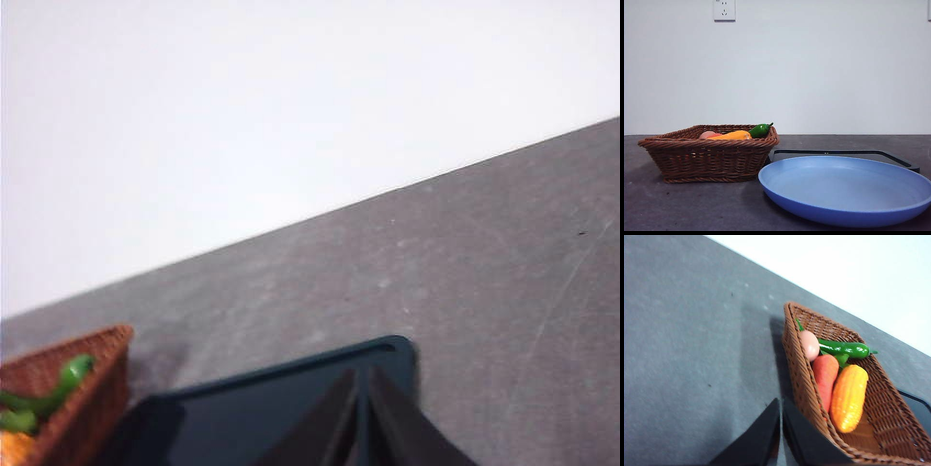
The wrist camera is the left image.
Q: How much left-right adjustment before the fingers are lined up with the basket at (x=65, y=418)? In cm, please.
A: left 21.8 centimeters
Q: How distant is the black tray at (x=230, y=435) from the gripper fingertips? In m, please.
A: 0.282 meters
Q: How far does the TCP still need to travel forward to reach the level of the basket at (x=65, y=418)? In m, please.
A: 0.196 meters
